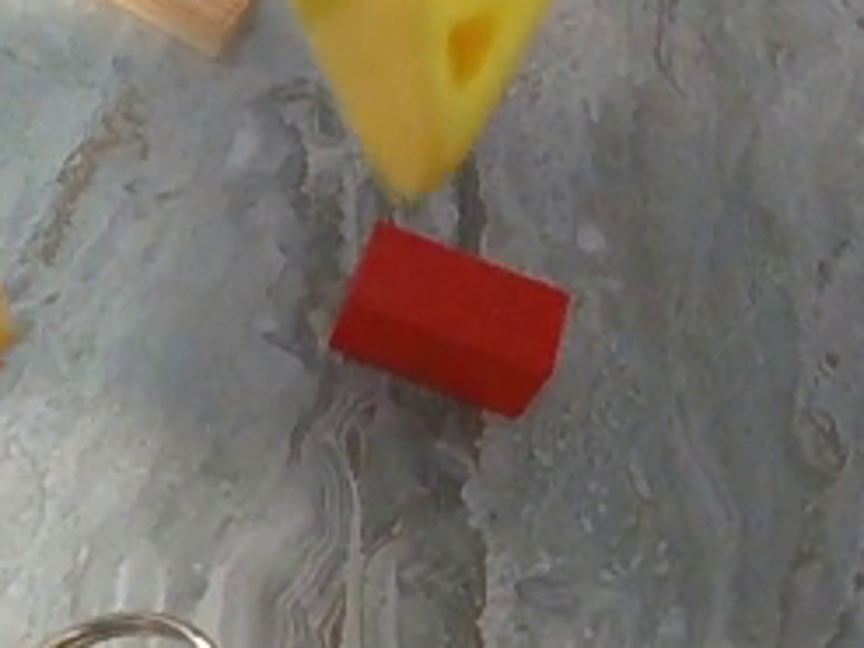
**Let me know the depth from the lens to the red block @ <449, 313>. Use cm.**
around 38 centimetres

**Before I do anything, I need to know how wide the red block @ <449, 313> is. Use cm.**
around 4 centimetres

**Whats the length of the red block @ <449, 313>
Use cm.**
around 6 centimetres

